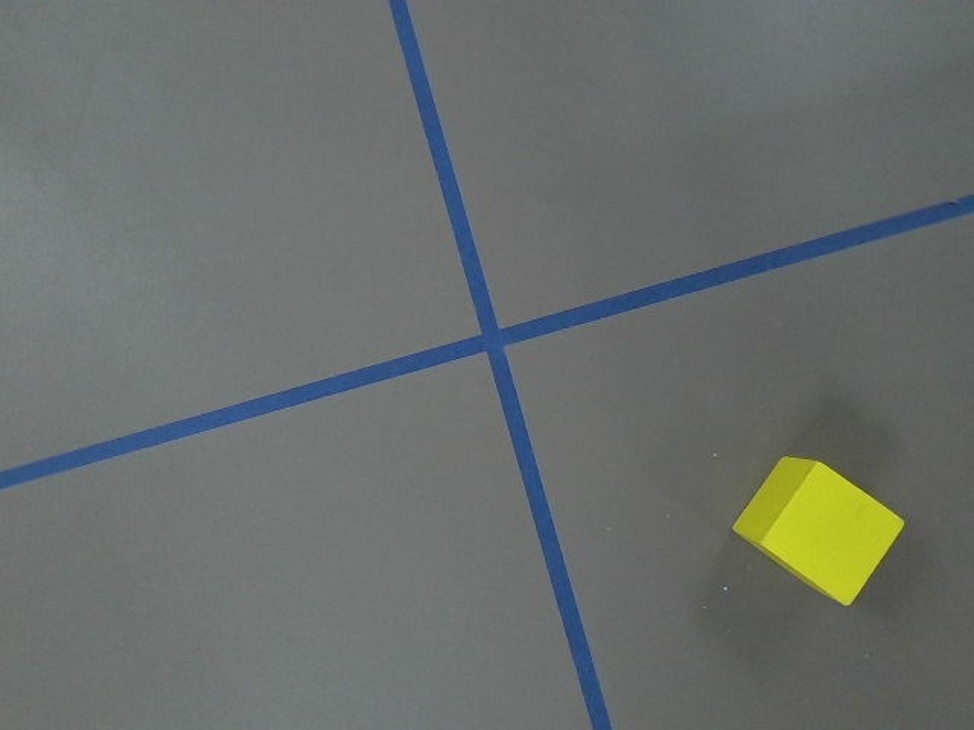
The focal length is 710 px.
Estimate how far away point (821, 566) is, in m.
0.327
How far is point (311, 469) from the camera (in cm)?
39.7
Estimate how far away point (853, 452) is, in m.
0.381
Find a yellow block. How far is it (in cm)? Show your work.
Pixel: (810, 517)
Edge pixels: (788, 570), (849, 482)
Apparent size = sqrt((849 - 788)^2 + (570 - 482)^2) = 107 px
True size: about 5.0 cm
Depth = focal length * true size / apparent size = 710 * 5.0 / 107 = 33.2 cm
